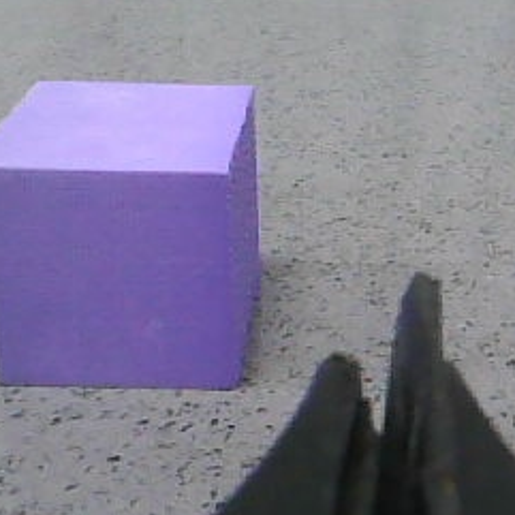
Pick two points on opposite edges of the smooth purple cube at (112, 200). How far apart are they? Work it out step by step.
True size ≈ 8.2 cm
Endpoints: (112, 82), (112, 385)
Size in pixels = 385 − 82 = 303 px
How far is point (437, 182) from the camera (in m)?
0.383
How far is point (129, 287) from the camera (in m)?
0.249
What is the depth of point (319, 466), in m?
0.094
